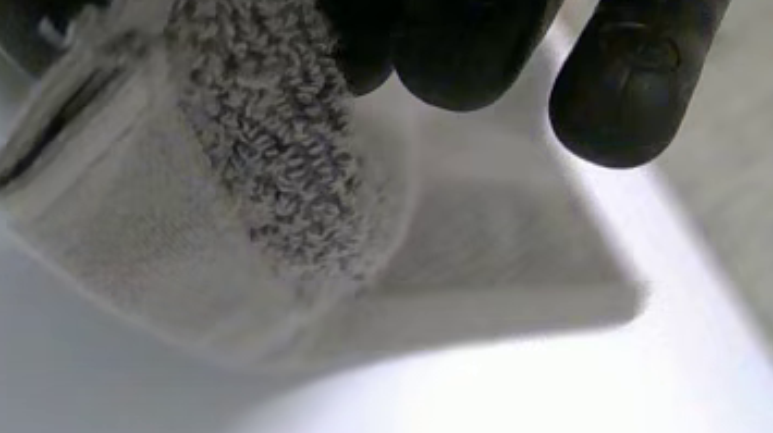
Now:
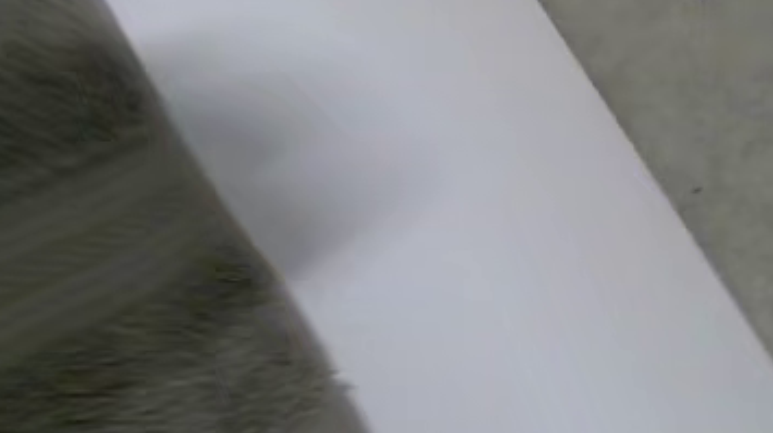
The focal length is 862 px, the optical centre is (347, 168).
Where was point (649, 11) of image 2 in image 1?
[743, 156]
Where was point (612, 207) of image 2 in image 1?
[714, 351]
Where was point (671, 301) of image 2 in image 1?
out of view
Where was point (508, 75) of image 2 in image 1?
[610, 215]
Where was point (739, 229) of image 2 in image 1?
out of view
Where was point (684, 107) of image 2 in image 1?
out of view
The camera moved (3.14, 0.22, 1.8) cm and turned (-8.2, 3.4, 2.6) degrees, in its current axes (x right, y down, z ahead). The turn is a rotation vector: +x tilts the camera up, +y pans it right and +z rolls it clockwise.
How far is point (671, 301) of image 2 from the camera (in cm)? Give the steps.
Same point in image 1: out of view, so can't triangulate
Depth by eye ≈ 49.9 cm
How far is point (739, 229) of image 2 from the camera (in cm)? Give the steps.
Same point in image 1: out of view, so can't triangulate
Depth by eye ≈ 53.9 cm
